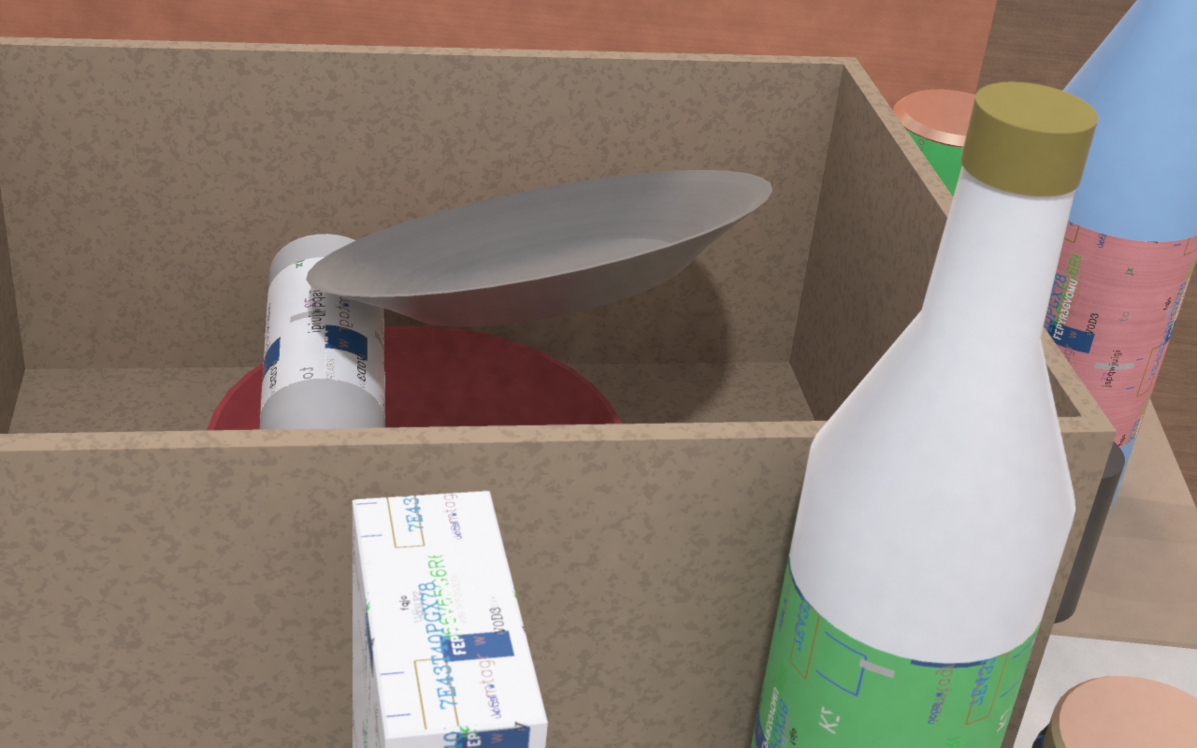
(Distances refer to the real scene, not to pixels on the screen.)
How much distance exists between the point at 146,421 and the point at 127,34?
568mm

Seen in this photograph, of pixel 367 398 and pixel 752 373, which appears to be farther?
pixel 752 373

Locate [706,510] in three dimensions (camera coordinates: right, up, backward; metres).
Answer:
(0.034, -0.043, -0.500)

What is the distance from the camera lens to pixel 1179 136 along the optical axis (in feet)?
2.103

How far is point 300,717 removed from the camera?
1.722ft

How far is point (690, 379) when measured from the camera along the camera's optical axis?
814 millimetres

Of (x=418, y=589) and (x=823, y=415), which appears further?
(x=823, y=415)

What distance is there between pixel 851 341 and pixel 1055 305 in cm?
9.4

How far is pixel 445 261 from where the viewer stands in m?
0.692

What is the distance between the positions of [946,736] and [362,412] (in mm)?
270

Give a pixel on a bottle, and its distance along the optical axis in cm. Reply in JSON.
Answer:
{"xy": [941, 473], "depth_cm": 42.0}

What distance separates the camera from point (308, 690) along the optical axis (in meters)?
0.518

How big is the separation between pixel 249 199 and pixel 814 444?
0.372 meters

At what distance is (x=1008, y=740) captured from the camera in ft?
1.914

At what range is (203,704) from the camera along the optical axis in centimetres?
51.5

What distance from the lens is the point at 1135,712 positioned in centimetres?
50.6

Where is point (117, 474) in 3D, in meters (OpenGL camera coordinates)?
(-0.139, -0.029, -0.460)

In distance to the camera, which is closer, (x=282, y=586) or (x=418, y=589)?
(x=418, y=589)
